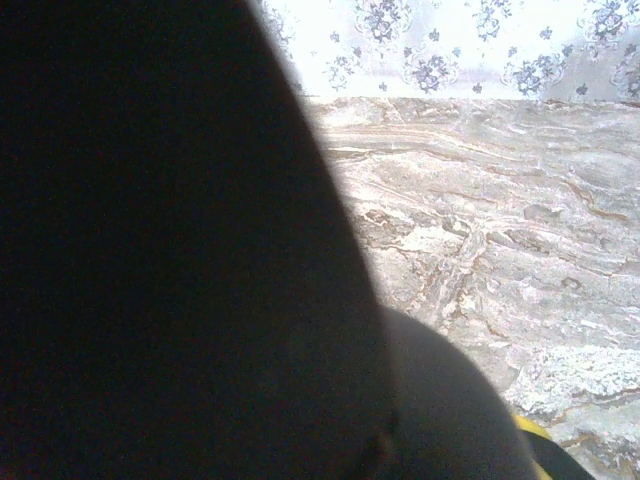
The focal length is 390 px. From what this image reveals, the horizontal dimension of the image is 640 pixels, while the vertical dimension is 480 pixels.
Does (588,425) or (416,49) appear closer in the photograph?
(588,425)

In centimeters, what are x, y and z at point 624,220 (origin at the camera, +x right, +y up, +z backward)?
(27.6, 1.8, -35.2)

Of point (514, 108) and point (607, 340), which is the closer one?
point (607, 340)

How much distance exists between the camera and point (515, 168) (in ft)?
1.338

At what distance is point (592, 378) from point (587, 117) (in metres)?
0.315

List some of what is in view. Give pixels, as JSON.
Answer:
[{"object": "dark bulk", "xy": [151, 251]}]

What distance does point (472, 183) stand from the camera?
402 mm

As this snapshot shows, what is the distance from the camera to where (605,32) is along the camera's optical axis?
0.405 m

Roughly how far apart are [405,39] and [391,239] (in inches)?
9.85

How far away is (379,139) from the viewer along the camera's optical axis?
1.520ft

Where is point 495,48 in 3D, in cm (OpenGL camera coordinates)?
(19.8, 21.8, -43.9)

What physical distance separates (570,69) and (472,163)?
16.5 cm

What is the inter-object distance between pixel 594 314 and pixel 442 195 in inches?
6.56

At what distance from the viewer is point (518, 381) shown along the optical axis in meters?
0.278

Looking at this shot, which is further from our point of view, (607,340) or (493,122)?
(493,122)

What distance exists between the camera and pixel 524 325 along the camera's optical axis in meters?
0.303

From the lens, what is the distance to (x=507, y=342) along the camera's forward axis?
0.973ft

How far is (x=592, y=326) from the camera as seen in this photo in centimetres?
29.6
